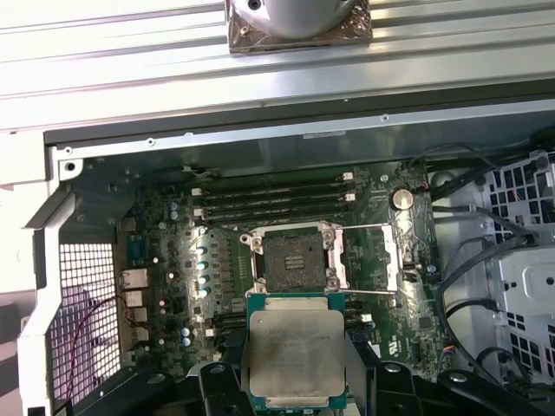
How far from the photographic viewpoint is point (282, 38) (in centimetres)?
37.3

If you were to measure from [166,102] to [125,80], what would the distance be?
0.175 feet

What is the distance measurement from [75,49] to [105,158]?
0.22 m

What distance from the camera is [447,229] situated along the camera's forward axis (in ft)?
1.17

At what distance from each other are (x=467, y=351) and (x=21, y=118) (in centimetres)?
51.4

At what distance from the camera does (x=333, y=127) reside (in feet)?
0.66

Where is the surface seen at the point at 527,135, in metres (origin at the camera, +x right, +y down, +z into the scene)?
(0.226, -0.068, 0.305)

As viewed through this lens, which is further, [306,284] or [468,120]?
[306,284]

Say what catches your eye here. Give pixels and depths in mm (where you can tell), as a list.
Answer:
- green circuit board (418, 287): 338 mm
- cpu cover (395, 261)

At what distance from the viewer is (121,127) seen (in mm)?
204

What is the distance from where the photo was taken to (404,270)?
0.34 metres

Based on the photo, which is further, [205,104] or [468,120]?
[205,104]

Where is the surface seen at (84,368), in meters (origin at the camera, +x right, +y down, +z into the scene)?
(-0.140, 0.115, 0.250)

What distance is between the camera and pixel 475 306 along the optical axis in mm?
347

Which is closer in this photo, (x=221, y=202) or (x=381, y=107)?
(x=381, y=107)

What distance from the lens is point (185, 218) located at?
347mm

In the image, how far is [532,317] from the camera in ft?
0.99

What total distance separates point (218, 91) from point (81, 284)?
23.5 cm
